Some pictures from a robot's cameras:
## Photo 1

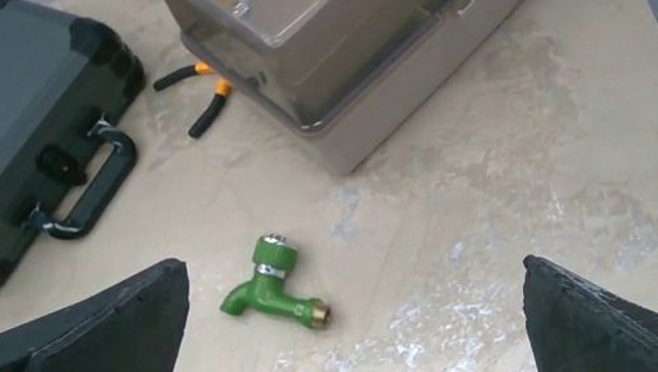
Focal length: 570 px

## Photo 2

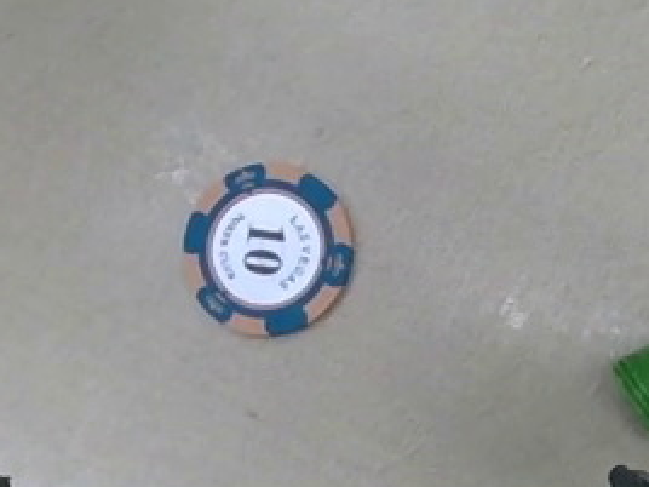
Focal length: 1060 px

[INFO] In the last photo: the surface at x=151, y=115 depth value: 25.6cm.
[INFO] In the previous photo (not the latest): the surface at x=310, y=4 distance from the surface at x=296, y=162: 22.3cm.
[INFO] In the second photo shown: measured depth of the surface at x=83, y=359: 25.1cm.
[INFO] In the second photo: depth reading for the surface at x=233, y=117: 25.2cm.
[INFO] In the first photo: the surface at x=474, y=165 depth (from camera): 54.7cm.
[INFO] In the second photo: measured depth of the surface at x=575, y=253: 23.2cm.
